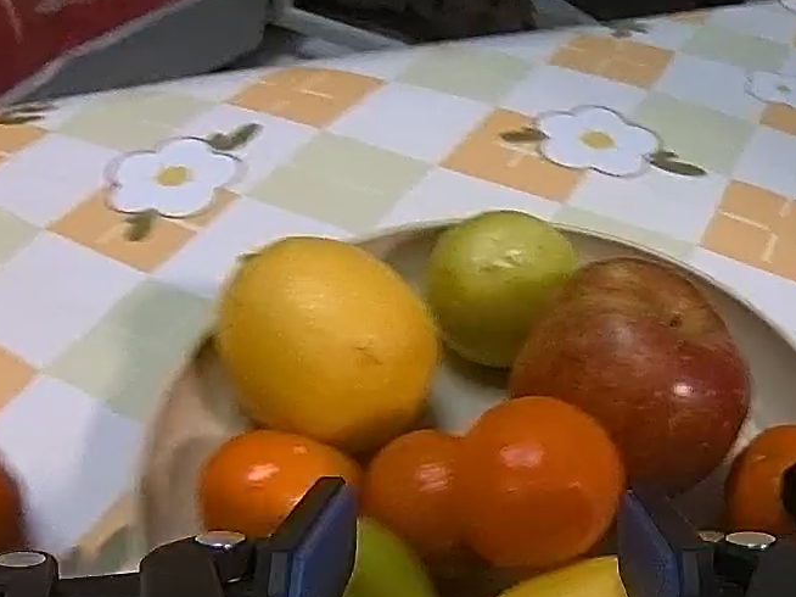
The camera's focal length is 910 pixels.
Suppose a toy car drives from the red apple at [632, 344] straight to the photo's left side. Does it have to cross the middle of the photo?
Yes
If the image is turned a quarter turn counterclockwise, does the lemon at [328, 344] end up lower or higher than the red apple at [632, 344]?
Lower
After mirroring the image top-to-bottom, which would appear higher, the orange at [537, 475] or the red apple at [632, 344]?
The orange
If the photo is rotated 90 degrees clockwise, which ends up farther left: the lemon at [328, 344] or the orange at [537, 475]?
The orange
